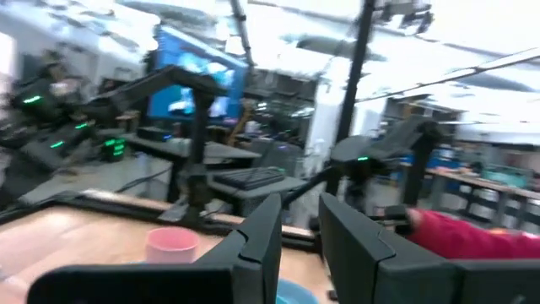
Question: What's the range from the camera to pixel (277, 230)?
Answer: Somewhere near 0.08 metres.

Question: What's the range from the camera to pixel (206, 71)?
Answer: Somewhere near 1.54 metres.

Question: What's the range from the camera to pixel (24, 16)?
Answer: Somewhere near 4.00 metres.

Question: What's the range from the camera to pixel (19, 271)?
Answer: Somewhere near 0.45 metres.

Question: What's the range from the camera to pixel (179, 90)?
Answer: Somewhere near 1.32 metres.

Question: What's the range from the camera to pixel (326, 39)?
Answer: Somewhere near 4.73 metres.

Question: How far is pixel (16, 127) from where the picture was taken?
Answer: Estimated at 0.46 metres.

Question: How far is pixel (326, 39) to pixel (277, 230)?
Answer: About 5.15 metres apart.

